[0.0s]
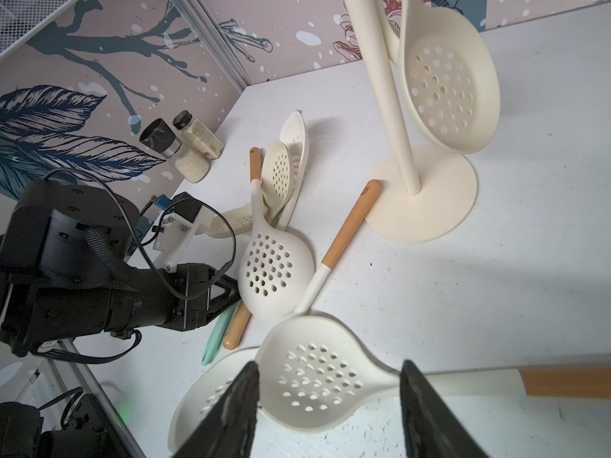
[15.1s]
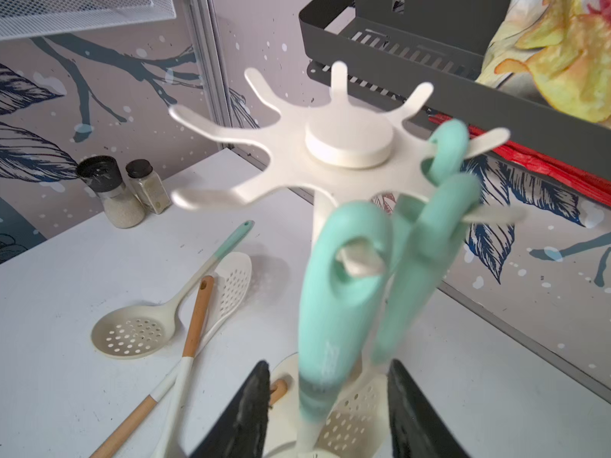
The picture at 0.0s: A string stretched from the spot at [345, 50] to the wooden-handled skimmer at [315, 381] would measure 62.6 centimeters.
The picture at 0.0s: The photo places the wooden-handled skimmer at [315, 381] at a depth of 25.5 centimeters.
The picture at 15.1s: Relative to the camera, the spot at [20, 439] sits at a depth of 35.9 centimeters.
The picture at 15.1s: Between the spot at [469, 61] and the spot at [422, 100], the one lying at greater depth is the spot at [469, 61].
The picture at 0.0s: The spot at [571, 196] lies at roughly 22.9 centimeters from the camera.
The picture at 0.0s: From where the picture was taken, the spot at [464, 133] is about 19.2 centimeters away.
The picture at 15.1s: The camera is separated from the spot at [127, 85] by 57.0 centimeters.
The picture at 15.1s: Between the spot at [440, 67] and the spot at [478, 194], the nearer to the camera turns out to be the spot at [478, 194].
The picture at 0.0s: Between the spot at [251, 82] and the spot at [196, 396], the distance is 77.5 centimeters.
